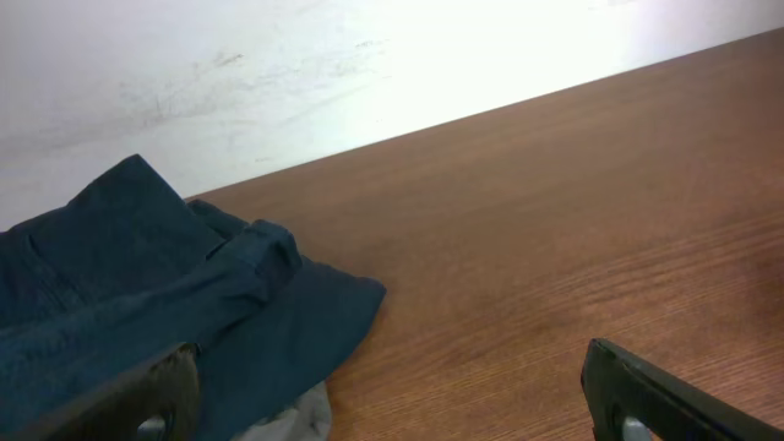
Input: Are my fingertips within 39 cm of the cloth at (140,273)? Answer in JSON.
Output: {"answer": true}
